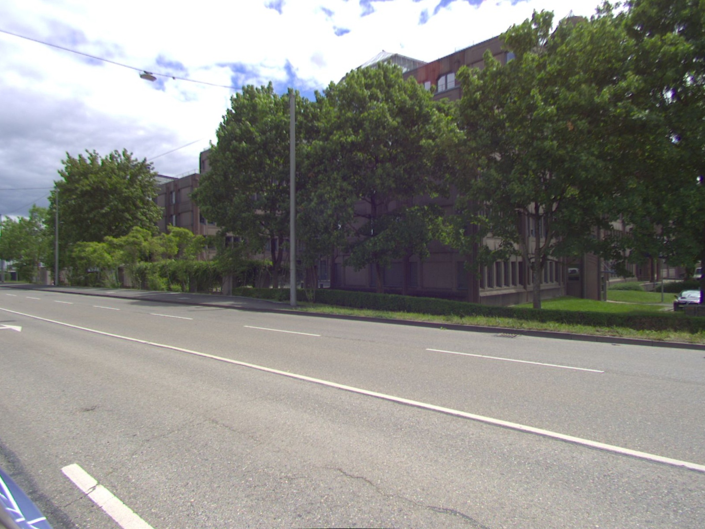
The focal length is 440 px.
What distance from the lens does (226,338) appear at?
1006 centimetres

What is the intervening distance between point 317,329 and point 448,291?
18.1 m

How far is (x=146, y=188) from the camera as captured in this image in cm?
4869

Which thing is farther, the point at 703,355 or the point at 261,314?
the point at 261,314

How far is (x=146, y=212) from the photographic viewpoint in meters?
48.3

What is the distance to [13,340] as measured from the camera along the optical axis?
991 cm

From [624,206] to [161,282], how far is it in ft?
97.6

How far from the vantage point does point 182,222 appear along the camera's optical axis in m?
55.9

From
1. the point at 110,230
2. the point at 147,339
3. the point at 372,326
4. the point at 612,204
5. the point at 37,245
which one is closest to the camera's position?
the point at 147,339

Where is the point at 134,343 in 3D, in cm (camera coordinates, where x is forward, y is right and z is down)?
(925, -460, 161)

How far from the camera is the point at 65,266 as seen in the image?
148ft

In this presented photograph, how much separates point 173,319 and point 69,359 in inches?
277

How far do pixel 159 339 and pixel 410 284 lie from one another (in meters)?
22.7

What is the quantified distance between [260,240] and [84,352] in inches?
658

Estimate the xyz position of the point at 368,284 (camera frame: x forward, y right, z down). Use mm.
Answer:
(33560, 1211, 1488)

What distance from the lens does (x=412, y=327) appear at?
1248 centimetres

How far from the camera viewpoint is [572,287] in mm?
38280

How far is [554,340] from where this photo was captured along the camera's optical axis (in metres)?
9.79

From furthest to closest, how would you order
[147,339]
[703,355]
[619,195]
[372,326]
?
1. [619,195]
2. [372,326]
3. [147,339]
4. [703,355]

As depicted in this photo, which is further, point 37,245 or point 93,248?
point 37,245

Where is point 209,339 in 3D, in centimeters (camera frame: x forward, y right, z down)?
(995, -324, 165)

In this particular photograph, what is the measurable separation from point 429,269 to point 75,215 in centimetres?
3798
